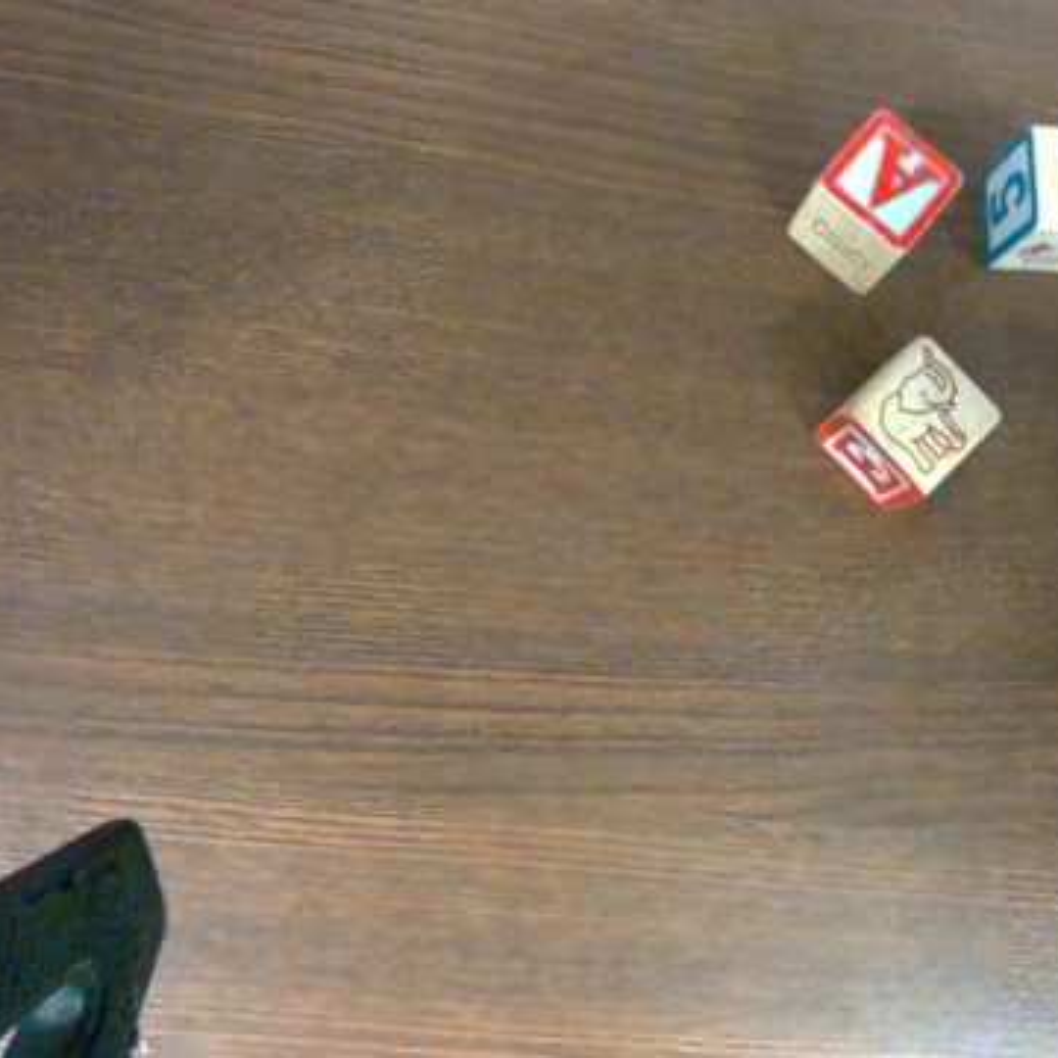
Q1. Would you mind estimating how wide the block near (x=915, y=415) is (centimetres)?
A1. 4.0 centimetres

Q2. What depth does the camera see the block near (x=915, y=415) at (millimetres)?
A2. 242 millimetres

